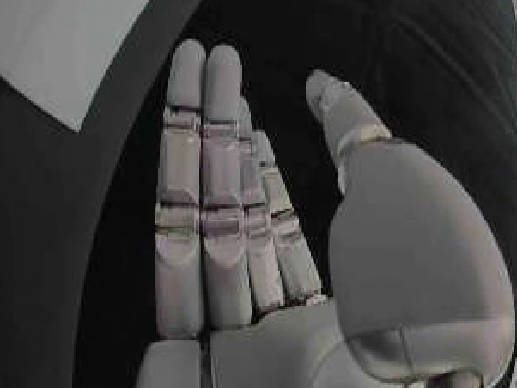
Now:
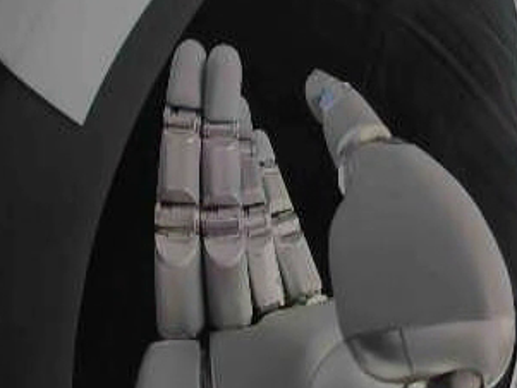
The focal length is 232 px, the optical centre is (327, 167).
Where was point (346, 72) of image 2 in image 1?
[345, 72]
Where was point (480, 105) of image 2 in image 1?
[478, 105]
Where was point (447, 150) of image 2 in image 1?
[446, 149]
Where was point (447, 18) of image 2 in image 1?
[445, 17]
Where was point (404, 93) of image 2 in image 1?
[402, 93]
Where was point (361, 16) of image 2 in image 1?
[359, 16]
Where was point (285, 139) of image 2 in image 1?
[285, 139]
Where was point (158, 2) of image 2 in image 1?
[156, 4]
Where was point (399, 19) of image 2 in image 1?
[397, 19]
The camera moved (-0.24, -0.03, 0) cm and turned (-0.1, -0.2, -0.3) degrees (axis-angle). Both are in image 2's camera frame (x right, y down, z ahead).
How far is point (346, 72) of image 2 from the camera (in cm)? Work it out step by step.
In image 1: (345, 72)
Lens distortion: too large to triangulate
Depth by eye: about 80.9 cm
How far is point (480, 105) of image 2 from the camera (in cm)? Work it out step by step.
In image 1: (478, 105)
Lens distortion: too large to triangulate
Depth by eye: about 111.7 cm
